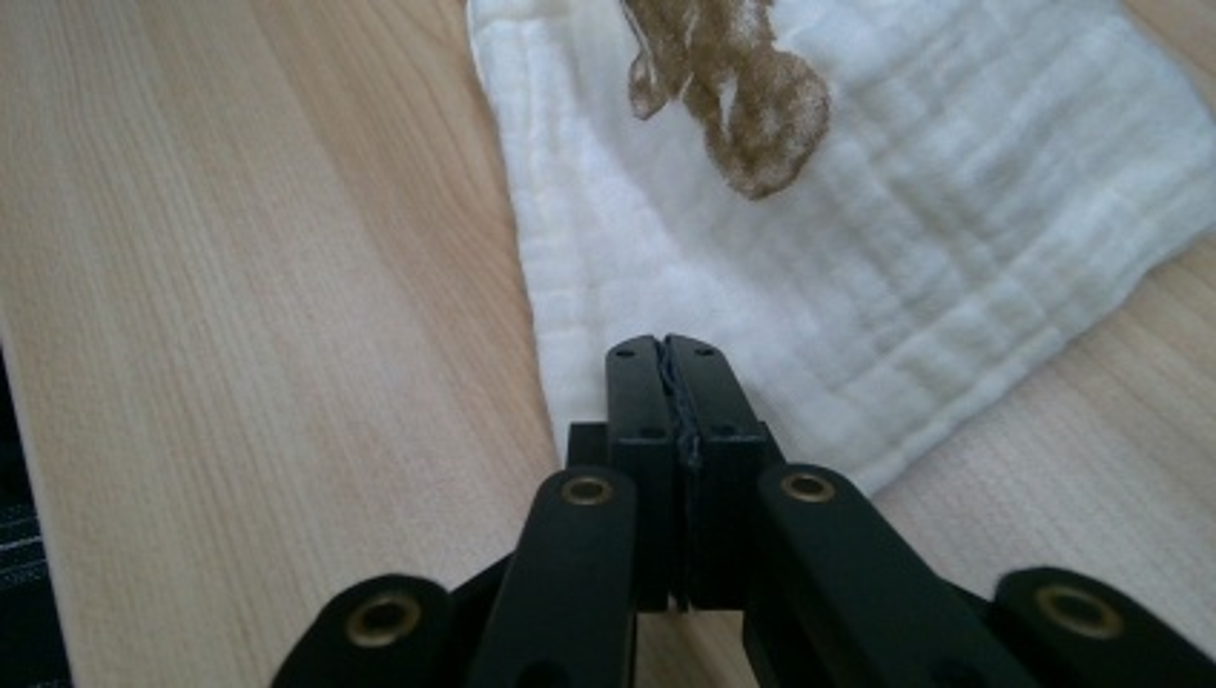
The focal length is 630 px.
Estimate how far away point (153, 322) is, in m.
0.134
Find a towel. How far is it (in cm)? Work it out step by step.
Location: (864, 190)
Edges: (520, 246), (1183, 246)
Size in pixels = 1183 - 520 = 663 px
Real size ≈ 12.4 cm
Depth = focal length × real size / size in pixels = 630 × 12.4 / 663 = 11.8 cm
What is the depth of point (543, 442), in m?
0.114
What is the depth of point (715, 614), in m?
0.098
